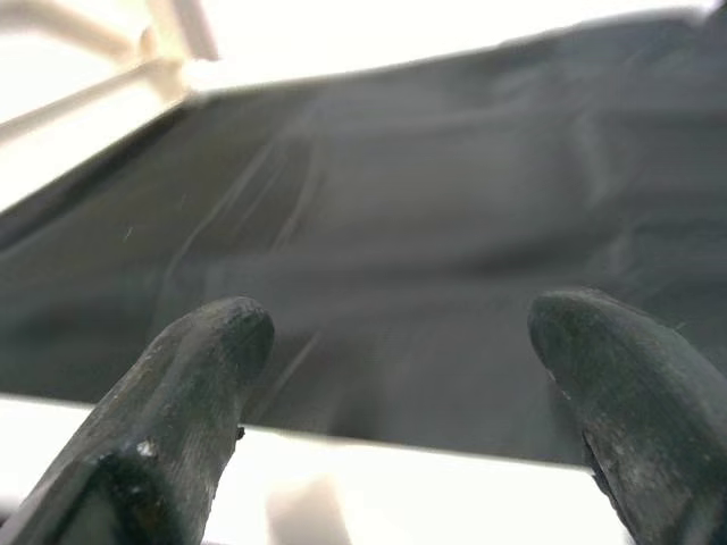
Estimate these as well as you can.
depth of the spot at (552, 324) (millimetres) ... 94
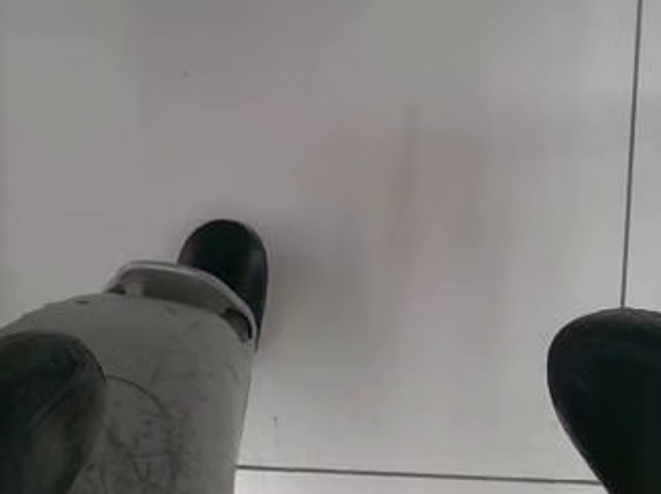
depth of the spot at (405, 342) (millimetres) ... 562
